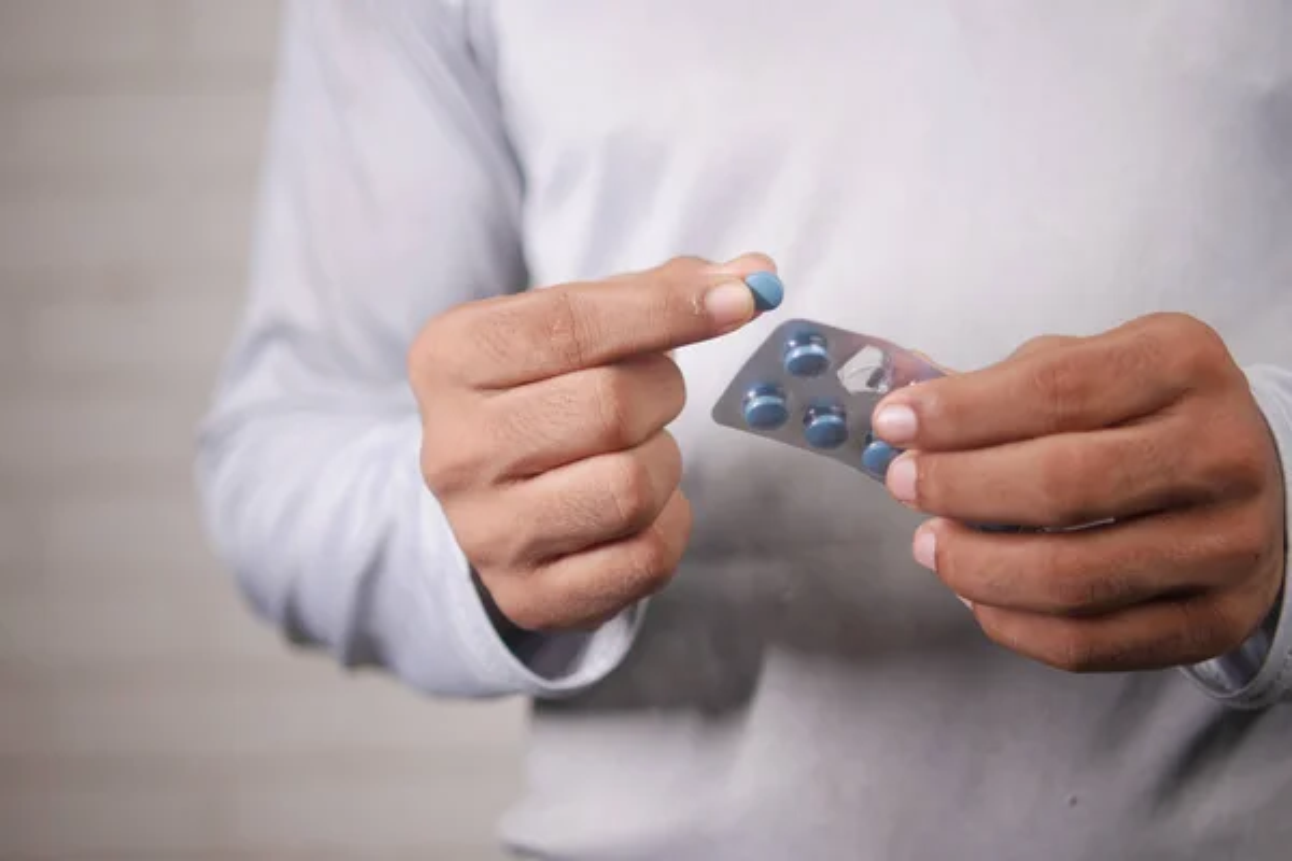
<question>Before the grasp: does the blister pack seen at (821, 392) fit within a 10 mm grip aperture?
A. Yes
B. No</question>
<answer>B</answer>
